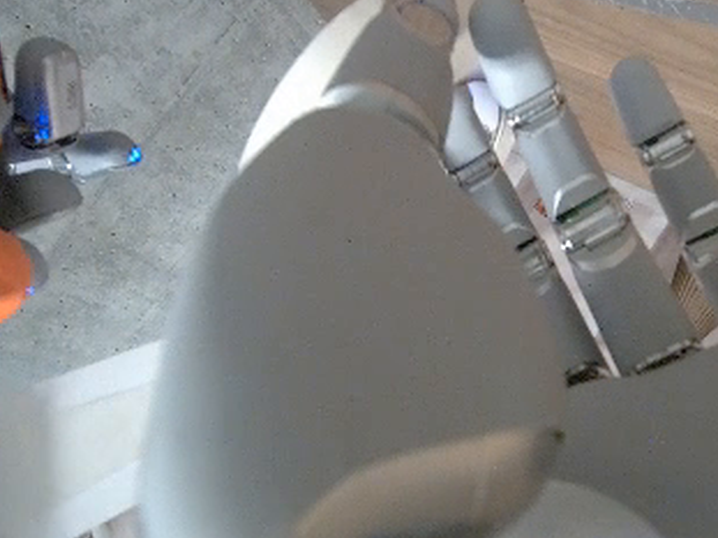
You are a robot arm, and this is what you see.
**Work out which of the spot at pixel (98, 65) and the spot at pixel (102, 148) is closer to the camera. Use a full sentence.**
Looking at the spot at pixel (98, 65) and the spot at pixel (102, 148), what sits nearer the lens is the spot at pixel (102, 148).

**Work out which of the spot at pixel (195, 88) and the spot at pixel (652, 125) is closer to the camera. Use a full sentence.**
Looking at the spot at pixel (195, 88) and the spot at pixel (652, 125), what sits nearer the lens is the spot at pixel (652, 125).

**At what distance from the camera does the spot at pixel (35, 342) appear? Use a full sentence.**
The spot at pixel (35, 342) appears at a camera distance of 97.6 cm.

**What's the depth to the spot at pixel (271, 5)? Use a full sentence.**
As far as I can tell, the spot at pixel (271, 5) is 89.9 cm from the camera.

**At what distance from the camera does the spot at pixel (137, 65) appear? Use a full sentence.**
Looking through the camera, the spot at pixel (137, 65) is about 85.3 cm away.

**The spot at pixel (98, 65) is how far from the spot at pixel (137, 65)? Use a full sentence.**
The direct distance between the spot at pixel (137, 65) and the spot at pixel (98, 65) works out to 4.9 cm.

